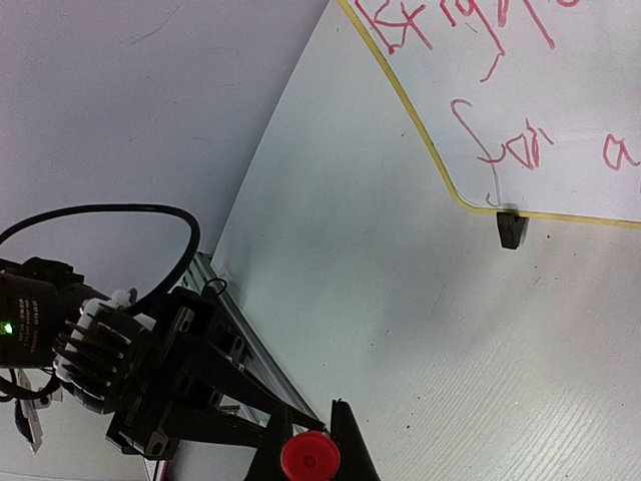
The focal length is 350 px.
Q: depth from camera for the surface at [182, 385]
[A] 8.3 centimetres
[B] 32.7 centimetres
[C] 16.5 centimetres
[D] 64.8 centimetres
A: [C]
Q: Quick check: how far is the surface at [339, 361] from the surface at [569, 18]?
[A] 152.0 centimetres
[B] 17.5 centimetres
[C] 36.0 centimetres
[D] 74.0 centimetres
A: [C]
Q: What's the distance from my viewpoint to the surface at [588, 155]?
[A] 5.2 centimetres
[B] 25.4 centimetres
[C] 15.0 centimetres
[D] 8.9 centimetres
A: [C]
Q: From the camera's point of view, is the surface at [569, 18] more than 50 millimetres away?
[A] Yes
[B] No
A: [A]
